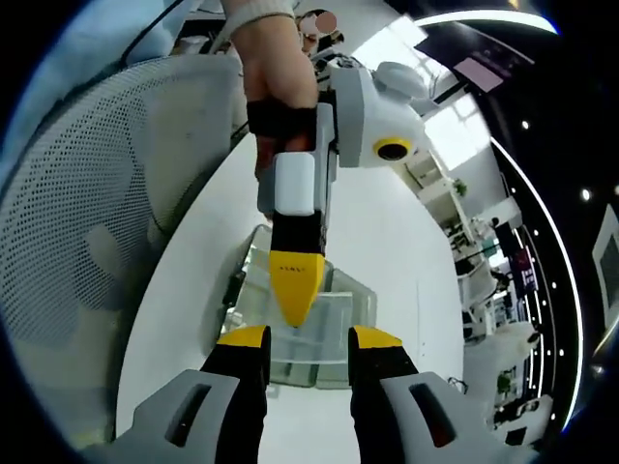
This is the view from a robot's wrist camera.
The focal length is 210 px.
the point at x=201, y=211 depth (from camera): 22.9 centimeters
lens-to-point at x=241, y=180 distance: 28.7 centimeters
depth to the point at x=250, y=143: 33.0 centimeters
